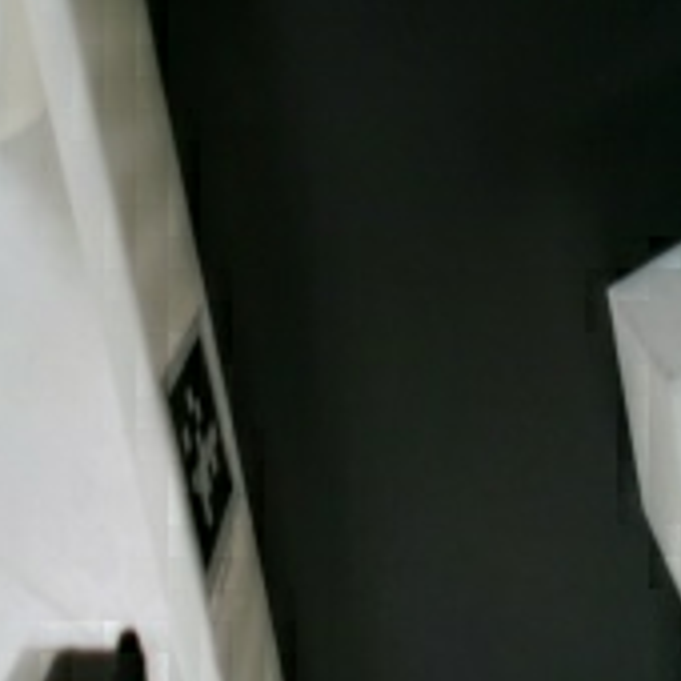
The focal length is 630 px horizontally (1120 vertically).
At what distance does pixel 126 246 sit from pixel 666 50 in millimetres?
100

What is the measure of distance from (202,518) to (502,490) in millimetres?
64

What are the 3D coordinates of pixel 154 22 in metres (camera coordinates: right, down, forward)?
(-0.036, -0.034, 0.124)

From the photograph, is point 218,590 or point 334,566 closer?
point 218,590

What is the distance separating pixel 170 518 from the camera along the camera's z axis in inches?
4.27

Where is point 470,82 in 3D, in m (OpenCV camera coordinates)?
(0.025, -0.028, 0.122)

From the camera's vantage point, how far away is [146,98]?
0.386 ft

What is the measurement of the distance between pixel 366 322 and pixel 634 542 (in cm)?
6.6

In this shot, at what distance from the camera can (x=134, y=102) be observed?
0.112 metres

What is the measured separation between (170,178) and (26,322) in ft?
0.126

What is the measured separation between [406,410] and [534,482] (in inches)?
1.17

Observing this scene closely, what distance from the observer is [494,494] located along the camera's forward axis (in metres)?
0.137

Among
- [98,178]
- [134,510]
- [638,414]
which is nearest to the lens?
[98,178]

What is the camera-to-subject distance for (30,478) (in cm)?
14.2

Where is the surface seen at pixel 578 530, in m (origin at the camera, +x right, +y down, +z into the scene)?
(0.053, 0.024, 0.138)

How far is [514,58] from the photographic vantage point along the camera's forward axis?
12.1 cm

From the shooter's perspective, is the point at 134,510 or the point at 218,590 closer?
the point at 218,590

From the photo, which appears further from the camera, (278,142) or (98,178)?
(278,142)

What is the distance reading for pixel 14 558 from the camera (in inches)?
5.76

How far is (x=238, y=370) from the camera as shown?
0.136m

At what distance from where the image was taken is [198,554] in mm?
112

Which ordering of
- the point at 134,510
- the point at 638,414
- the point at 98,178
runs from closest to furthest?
the point at 98,178, the point at 638,414, the point at 134,510

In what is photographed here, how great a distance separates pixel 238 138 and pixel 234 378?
2.9 cm
